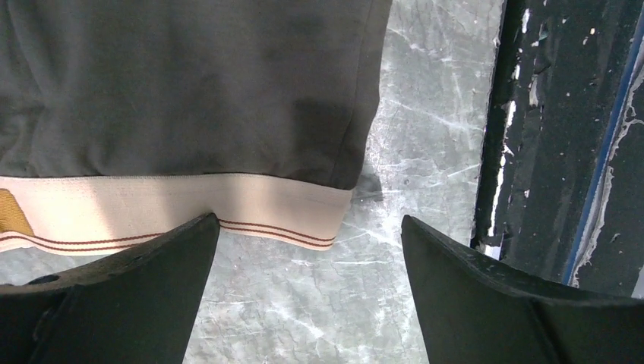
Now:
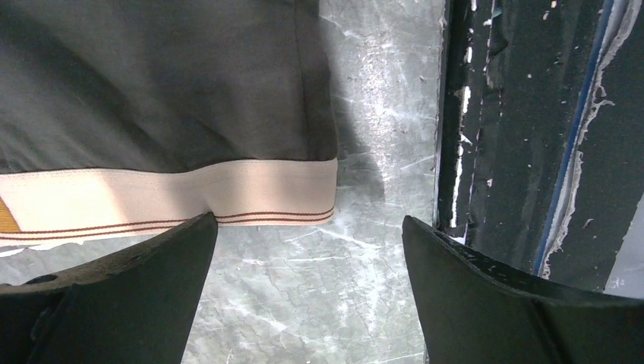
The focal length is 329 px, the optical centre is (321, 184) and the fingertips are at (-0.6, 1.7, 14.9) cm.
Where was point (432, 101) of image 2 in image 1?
[481, 113]
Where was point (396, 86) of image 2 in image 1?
[450, 97]
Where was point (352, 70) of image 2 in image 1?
[414, 80]
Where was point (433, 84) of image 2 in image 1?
[483, 97]
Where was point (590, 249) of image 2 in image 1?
[616, 265]
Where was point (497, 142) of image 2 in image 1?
[536, 154]
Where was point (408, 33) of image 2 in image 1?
[466, 50]
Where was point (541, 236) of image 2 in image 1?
[570, 249]
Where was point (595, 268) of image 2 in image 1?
[619, 284]
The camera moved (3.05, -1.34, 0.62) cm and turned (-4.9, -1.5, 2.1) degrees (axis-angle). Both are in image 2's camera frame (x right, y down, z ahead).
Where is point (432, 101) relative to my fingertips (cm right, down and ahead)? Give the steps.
Same point in image 1: (481, 113)
Lens distortion: small
Without the rotation = (481, 113) rotated by (4.9, 1.5, -2.1) degrees = (492, 75)
Shift in x = 492 - 432 = 60 px
Pixels from centre = 492 - 321 = 171 px
Depth = (focal length * move right - pixels from centre * move ahead) / shift = (329 * 3.05 - 171 * 0.62) / 60 = (1003.45 - 106.02) / 60 = 897.43 / 60 = 15.0 cm
Right of the camera = (x - centre x) * depth / focal length = (432 - 321) * 15.0 / 329 = 5.1 cm
Down from the camera = (y - centre y) * depth / focal length = (101 - 184) * 15.0 / 329 = -3.8 cm
Offset = (right, down, depth) - fingertips = (5.1, -3.8, 15.0) - (-0.6, 1.7, 14.9) = (5.7, -5.5, 0.1) cm
Between the fingers? no
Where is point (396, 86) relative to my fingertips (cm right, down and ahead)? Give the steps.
Same point in image 1: (450, 97)
Lens distortion: small
Without the rotation = (450, 97) rotated by (4.9, 1.5, -2.1) degrees = (460, 60)
Shift in x = 460 - 396 = 64 px
Pixels from centre = 460 - 321 = 139 px
Depth = (focal length * move right - pixels from centre * move ahead) / shift = (329 * 3.05 - 139 * 0.62) / 64 = (1003.45 - 86.18) / 64 = 917.27 / 64 = 14.3 cm
Right of the camera = (x - centre x) * depth / focal length = (396 - 321) * 14.3 / 329 = 3.3 cm
Down from the camera = (y - centre y) * depth / focal length = (86 - 184) * 14.3 / 329 = -4.3 cm
Offset = (right, down, depth) - fingertips = (3.3, -4.3, 14.3) - (-0.6, 1.7, 14.9) = (3.9, -6.0, -0.6) cm
Between the fingers? no
